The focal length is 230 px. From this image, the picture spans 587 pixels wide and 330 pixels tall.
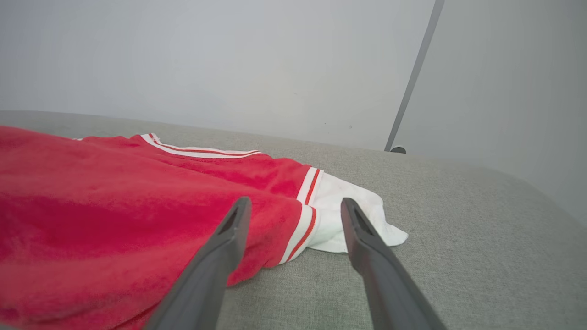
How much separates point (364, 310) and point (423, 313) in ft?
0.374

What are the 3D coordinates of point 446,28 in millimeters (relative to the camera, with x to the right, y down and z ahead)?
(309, -271, 438)

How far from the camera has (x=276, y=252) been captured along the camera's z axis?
159mm

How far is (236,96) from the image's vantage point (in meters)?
0.570

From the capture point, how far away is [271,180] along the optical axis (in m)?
0.234

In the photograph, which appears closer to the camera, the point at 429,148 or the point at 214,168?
the point at 214,168

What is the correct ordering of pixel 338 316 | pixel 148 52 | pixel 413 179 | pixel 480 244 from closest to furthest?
pixel 338 316 < pixel 480 244 < pixel 413 179 < pixel 148 52

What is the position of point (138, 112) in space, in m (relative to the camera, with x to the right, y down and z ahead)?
(-0.440, -0.148, 0.636)

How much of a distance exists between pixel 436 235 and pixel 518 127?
0.527 meters

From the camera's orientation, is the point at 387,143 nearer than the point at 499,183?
No

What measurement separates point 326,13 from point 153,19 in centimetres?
38.7

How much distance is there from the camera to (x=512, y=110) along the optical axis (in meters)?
0.496

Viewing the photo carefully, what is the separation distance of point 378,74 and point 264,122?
29.5cm

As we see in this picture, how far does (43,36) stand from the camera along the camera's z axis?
1.806ft

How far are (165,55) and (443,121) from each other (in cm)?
69.0

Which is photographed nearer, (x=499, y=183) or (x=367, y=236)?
(x=367, y=236)

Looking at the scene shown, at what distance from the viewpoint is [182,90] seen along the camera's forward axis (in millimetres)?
582

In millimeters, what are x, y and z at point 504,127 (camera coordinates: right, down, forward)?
(506, -88, 519)

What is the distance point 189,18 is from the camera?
48.7cm

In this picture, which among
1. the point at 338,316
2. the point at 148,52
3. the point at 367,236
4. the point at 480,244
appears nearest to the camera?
the point at 367,236

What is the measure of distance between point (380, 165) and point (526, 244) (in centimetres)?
16.9

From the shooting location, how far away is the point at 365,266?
0.075 m

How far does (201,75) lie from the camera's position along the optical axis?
554mm
